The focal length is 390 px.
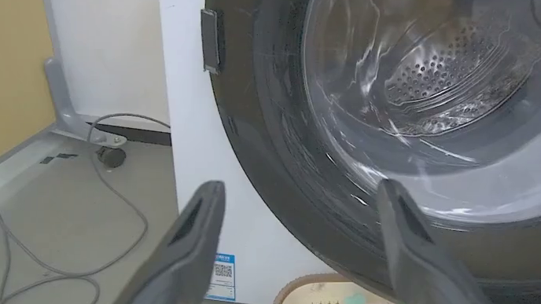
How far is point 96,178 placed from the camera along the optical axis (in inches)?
40.20

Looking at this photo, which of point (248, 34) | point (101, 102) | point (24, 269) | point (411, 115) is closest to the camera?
point (248, 34)

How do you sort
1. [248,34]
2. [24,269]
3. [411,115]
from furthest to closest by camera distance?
[24,269] → [411,115] → [248,34]

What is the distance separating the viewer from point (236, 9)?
1.249 feet

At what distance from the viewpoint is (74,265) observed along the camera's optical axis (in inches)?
30.12

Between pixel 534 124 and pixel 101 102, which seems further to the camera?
pixel 101 102

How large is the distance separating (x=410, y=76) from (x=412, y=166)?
11.4 centimetres

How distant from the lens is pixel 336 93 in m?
0.466

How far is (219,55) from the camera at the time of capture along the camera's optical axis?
1.309 feet

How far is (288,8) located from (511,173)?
0.324 metres

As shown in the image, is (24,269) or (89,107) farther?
(89,107)

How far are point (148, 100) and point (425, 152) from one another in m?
0.852

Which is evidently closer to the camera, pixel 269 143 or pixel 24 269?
pixel 269 143

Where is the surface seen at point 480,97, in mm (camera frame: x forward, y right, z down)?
(445, 254, -67)

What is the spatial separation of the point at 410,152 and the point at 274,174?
0.180 meters

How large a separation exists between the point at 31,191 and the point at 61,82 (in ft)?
0.991

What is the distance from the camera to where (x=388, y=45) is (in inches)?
17.43

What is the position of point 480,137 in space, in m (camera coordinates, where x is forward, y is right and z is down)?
(0.457, 0.261, -0.018)

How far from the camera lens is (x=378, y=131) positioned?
486mm

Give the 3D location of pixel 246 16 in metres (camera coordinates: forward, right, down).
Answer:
(0.384, -0.023, -0.131)

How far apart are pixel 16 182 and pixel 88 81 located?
32.4cm

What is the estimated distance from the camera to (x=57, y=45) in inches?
42.56

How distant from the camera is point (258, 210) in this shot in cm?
53.8
